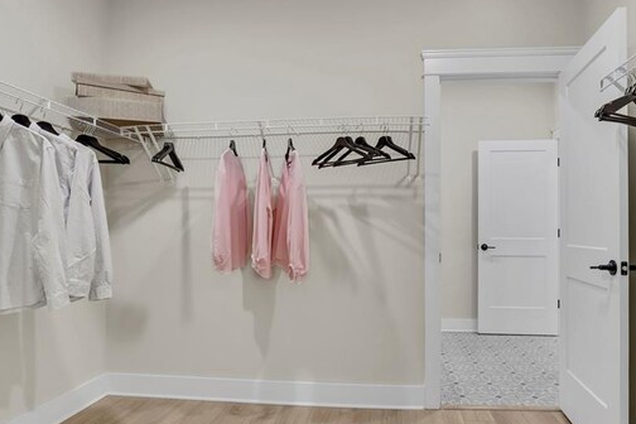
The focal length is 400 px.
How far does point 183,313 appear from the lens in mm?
2729

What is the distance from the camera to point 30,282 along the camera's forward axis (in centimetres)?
179

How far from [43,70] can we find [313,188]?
5.42ft

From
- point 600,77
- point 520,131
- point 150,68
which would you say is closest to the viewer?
point 600,77

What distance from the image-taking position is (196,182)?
277cm

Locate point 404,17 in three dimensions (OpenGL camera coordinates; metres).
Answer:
(0.56, 1.24, -2.59)

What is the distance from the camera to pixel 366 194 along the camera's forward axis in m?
2.55

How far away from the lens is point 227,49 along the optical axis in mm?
2790

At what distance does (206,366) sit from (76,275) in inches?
43.1

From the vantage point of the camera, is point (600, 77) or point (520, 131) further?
point (520, 131)

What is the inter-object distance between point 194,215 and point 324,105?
1.13 m

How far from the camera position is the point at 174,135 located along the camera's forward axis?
281cm

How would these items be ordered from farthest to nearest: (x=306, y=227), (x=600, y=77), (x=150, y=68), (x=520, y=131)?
(x=520, y=131)
(x=150, y=68)
(x=306, y=227)
(x=600, y=77)

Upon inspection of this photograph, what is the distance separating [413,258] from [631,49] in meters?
1.57

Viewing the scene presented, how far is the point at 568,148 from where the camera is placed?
2.21 meters

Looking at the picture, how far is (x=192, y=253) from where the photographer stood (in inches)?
108

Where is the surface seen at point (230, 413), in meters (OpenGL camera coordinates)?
(-0.53, -1.23, -2.42)

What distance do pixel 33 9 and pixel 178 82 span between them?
2.61ft

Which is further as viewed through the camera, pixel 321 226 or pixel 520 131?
pixel 520 131

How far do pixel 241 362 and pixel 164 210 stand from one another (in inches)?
44.9

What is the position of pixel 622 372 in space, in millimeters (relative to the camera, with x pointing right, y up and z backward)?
(1303, -688, -1568)

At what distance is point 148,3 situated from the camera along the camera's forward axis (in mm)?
2922

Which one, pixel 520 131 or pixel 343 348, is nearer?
pixel 343 348
